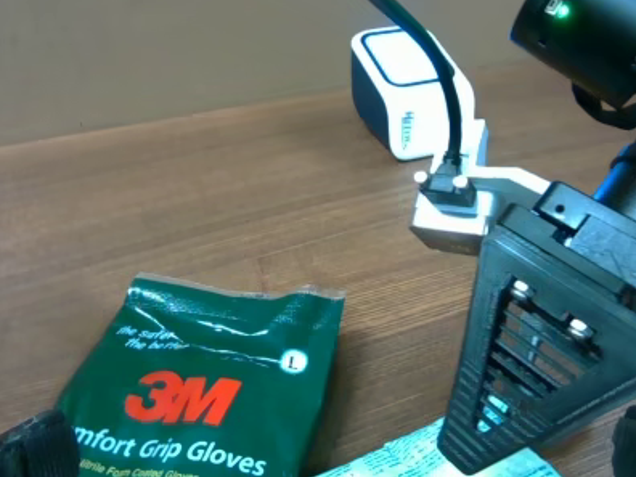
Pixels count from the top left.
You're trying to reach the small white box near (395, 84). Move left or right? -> right
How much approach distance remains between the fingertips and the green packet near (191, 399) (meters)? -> 0.130
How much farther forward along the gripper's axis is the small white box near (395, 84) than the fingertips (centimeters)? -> 41.2
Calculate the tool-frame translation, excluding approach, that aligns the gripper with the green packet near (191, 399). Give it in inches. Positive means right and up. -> -3.1, -4.2
